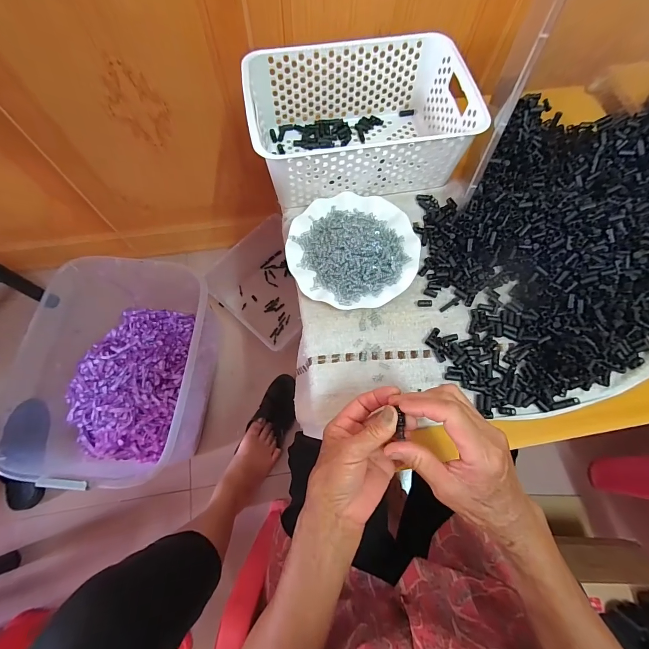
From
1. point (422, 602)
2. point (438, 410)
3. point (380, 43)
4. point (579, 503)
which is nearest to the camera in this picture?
point (438, 410)

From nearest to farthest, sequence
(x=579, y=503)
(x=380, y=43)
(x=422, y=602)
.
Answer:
(x=422, y=602)
(x=380, y=43)
(x=579, y=503)

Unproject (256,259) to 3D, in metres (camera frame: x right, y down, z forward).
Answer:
(-0.205, -0.198, 1.000)

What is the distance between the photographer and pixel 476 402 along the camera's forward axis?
16.18 inches

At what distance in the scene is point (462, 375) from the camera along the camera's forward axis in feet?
1.373

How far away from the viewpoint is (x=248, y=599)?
38.3 cm

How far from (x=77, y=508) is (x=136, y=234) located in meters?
0.708

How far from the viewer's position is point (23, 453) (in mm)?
804

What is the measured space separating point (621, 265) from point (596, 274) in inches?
1.31

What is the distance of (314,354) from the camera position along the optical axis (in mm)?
432

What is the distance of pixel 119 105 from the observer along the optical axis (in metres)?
0.596

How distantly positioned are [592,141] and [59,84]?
865 millimetres

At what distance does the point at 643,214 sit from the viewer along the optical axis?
432mm

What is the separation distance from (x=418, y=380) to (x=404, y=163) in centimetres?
29.7

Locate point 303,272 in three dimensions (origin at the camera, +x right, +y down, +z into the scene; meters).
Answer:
(-0.029, -0.072, 0.456)

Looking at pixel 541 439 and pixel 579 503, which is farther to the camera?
pixel 579 503

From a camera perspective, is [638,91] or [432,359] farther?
[638,91]

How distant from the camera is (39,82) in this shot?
0.562 m

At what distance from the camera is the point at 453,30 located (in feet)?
1.848

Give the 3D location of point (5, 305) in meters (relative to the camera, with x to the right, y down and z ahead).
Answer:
(-0.922, -0.054, 0.954)

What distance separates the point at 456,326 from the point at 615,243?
21.9cm

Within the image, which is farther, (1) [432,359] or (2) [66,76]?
(2) [66,76]

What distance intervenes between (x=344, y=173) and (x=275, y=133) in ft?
0.620
